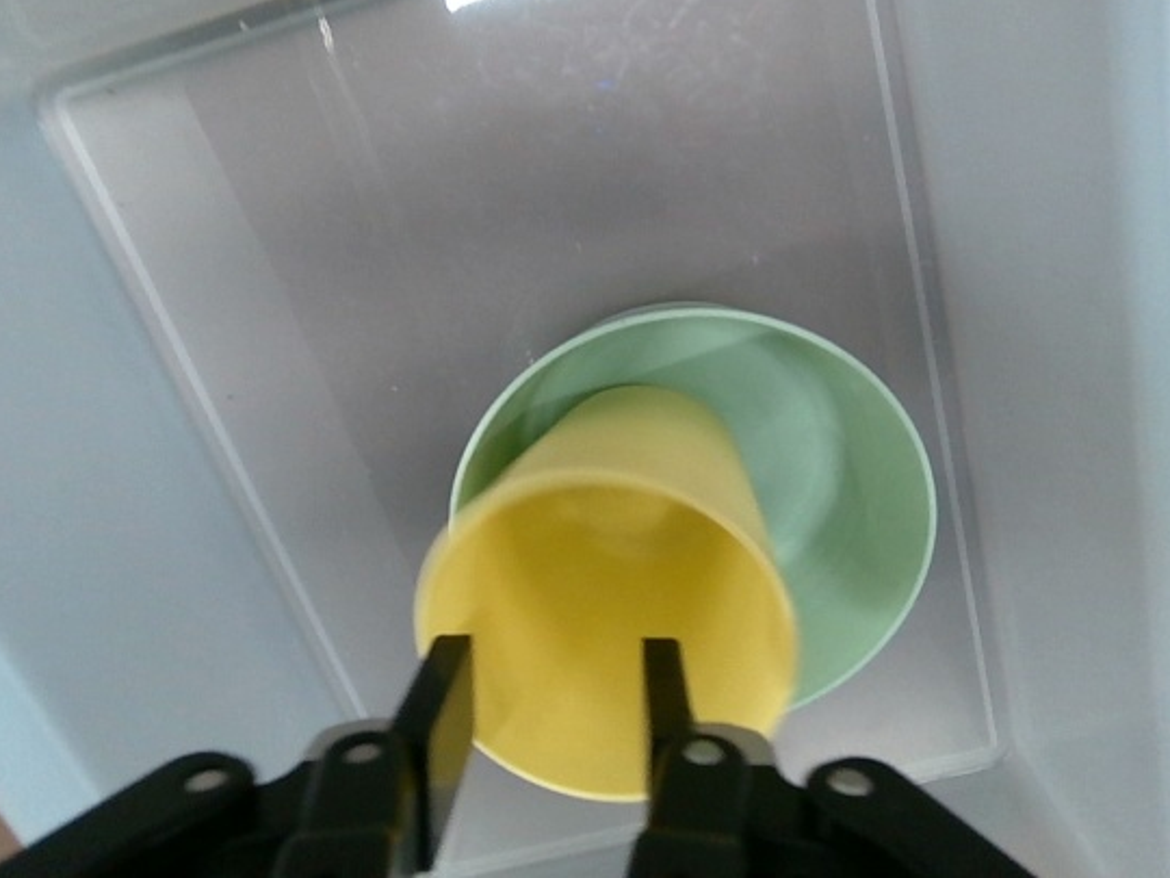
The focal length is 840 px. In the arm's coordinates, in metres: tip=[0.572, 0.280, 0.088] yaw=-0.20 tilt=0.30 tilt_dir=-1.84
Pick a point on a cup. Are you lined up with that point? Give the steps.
Cup: pixel (618, 536)
Spot straight below the gripper: (580, 459)
Gap right in the picture ~ 0.011 m
Gap up in the picture ~ -0.022 m
Picture right, in the arm's axes = (cos(yaw), sin(yaw)) = (cos(-0.20), sin(-0.20)) = (0.980, -0.199)
Picture up, in the arm's axes = (-sin(yaw), cos(yaw)) = (0.199, 0.980)
Move = gap right * picture right + gap up * picture up = 0.011 * (0.980, -0.199) + (-0.022) * (0.199, 0.980) = (0.006, -0.024) m
Goal = tip + move = (0.572, 0.280) + (0.006, -0.024) = (0.578, 0.256) m
Length of the move = sqrt(0.006**2 + (-0.024)**2) = 0.025 m
Lined up (within 0.02 m)? 0.025 >= 0.02, so no
